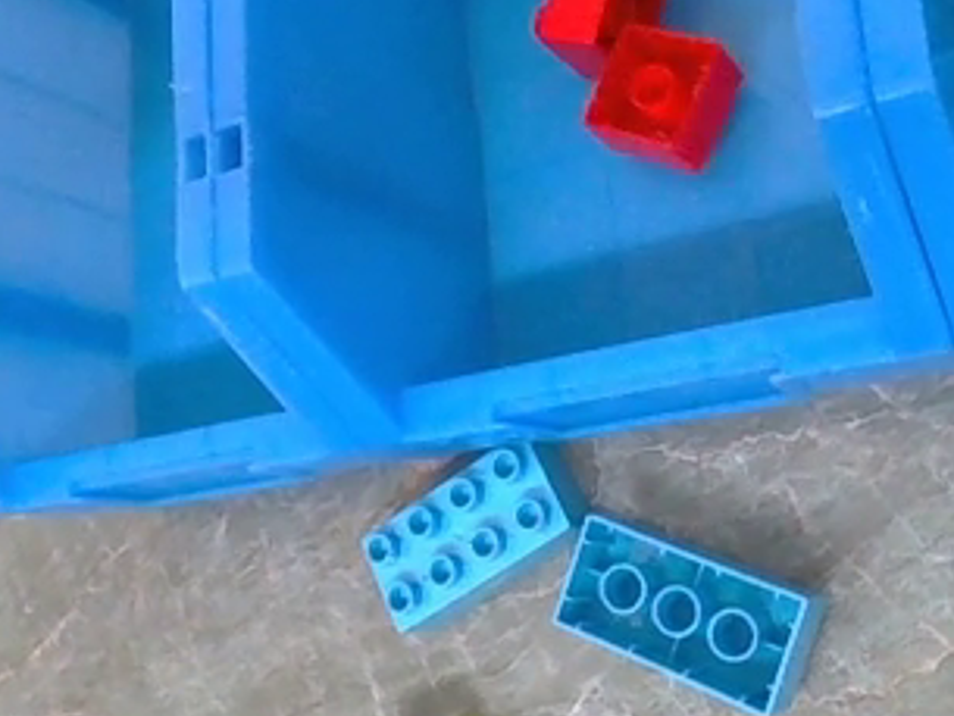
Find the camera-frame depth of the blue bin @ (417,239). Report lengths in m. ~0.344 m
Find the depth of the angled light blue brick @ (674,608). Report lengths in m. ~0.322 m
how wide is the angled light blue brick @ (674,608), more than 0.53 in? yes
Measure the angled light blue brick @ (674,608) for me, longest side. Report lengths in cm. ~6.7 cm
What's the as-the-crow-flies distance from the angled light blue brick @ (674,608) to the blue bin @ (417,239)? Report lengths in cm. ~12.3 cm
